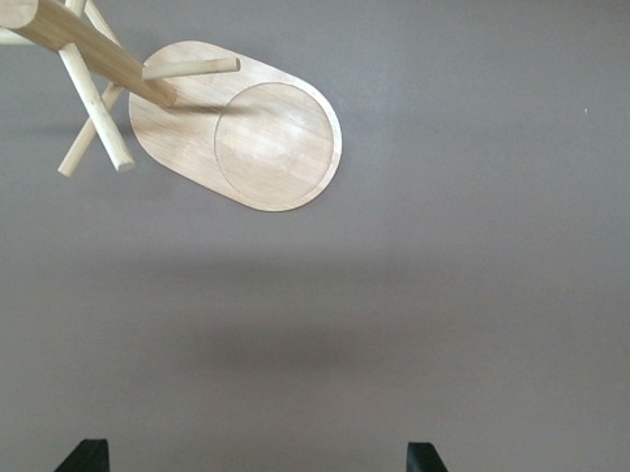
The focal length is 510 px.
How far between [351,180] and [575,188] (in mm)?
234

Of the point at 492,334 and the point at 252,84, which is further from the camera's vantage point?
the point at 492,334

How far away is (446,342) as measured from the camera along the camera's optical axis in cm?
55.0

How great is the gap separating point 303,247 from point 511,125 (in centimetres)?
24.5

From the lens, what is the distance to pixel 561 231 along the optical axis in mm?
541

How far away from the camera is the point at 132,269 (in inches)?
20.57

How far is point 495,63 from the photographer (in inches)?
20.35

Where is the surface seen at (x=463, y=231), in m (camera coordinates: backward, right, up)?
(-0.536, 0.155, 0.004)

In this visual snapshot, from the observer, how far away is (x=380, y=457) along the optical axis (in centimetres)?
56.3

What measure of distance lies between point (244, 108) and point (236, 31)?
0.074 metres

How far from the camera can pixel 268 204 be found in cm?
51.7

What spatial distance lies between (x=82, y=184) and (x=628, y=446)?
666mm

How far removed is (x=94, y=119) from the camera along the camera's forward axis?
0.251 metres

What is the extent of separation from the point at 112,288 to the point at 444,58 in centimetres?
41.3

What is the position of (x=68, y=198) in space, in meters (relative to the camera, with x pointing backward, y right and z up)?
(-0.510, -0.254, 0.038)

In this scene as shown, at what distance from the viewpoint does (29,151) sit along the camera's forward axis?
503mm

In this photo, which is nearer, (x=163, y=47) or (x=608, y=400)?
(x=163, y=47)

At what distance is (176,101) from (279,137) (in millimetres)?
108

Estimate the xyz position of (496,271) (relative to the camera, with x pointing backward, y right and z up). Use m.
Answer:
(-0.543, 0.191, -0.039)

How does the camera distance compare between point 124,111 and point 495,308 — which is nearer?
point 124,111

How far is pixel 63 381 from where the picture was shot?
53.3cm
